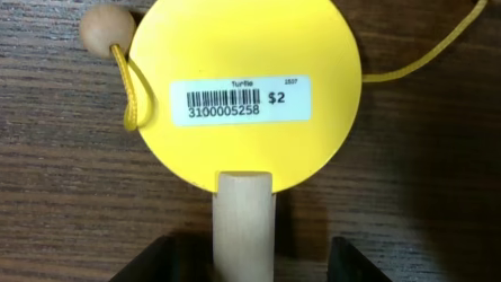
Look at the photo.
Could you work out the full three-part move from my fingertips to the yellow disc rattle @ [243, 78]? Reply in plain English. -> Should be 0.1 inches left, 1.8 inches up and 0.1 inches forward.
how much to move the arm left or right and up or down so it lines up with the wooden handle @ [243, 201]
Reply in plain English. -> 0.1 inches left and 0.9 inches up, roughly.
